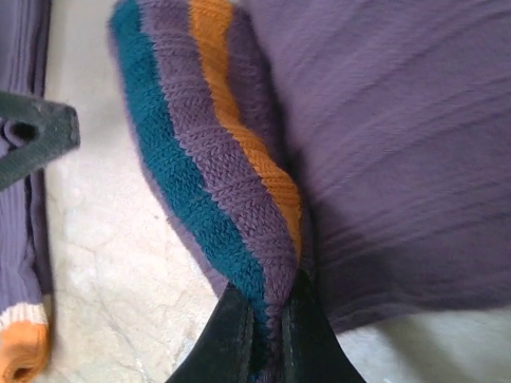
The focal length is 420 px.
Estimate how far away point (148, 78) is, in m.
0.089
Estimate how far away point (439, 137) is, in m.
0.073
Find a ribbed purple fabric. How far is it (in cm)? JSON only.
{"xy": [439, 95], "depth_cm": 7.2}
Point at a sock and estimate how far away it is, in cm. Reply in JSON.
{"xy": [182, 40], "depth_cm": 9.2}
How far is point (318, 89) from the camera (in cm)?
8.8
